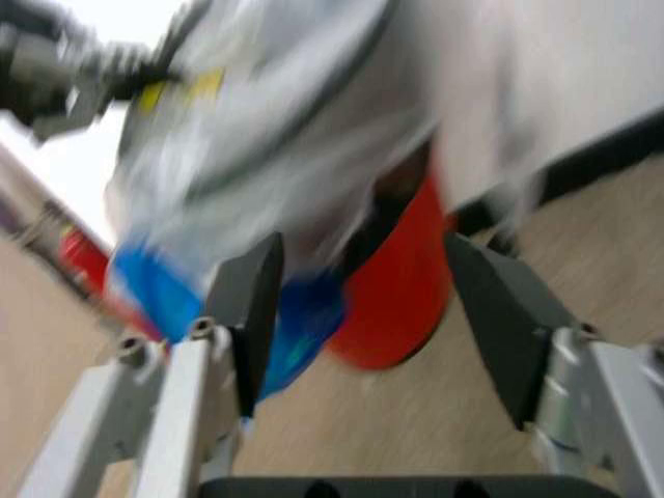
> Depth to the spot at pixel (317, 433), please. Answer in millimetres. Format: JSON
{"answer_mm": 560}
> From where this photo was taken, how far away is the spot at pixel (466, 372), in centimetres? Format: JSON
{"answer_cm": 43.5}
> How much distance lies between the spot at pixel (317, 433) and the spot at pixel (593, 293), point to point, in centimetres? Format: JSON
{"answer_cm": 41.5}
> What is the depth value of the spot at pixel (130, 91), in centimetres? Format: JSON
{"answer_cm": 25.9}
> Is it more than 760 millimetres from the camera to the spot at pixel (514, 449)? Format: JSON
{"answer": false}
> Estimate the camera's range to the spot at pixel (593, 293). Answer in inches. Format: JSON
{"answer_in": 15.1}
